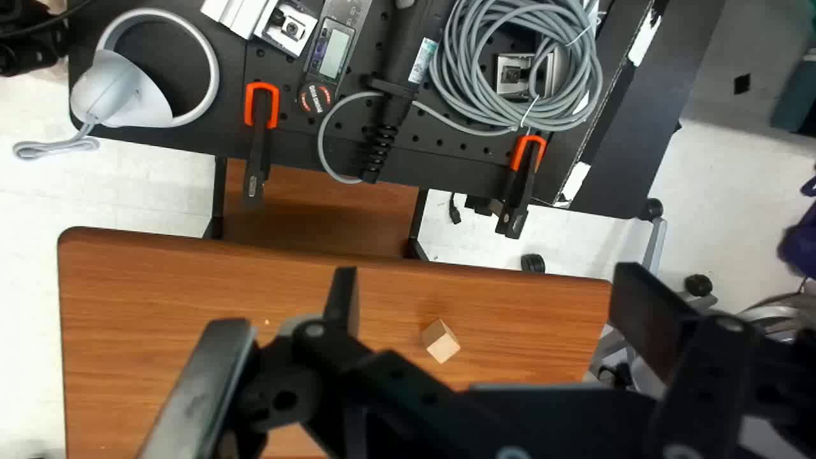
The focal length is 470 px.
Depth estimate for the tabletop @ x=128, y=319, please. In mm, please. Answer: 465
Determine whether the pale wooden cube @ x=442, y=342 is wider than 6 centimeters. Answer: No
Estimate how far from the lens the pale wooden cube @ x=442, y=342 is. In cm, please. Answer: 51.2
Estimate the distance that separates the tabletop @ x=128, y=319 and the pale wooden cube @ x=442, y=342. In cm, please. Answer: 32.0
